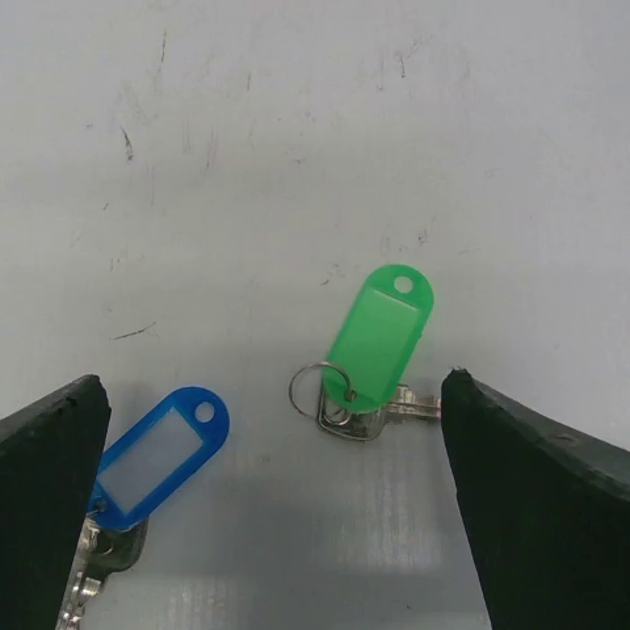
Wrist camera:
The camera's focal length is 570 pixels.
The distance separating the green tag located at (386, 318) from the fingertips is 0.042 meters.
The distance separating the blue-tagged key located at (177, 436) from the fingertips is 0.033 meters.
